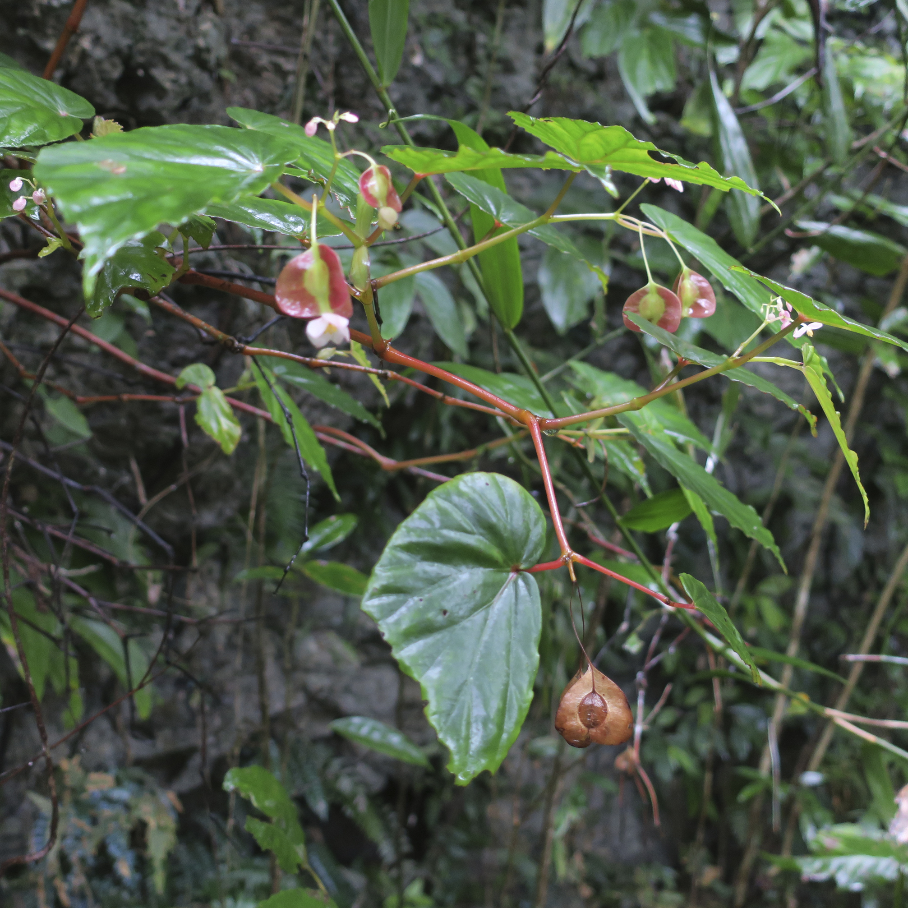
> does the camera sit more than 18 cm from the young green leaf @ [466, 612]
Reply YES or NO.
YES
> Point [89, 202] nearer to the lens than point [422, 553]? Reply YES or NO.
YES
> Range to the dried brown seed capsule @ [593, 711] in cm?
22.9
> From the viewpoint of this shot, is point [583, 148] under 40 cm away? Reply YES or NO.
YES
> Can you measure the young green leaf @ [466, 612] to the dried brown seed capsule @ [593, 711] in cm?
4.6
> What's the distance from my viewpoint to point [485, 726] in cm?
21.9
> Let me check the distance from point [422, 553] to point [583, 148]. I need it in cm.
12.3
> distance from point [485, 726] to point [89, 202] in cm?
16.3
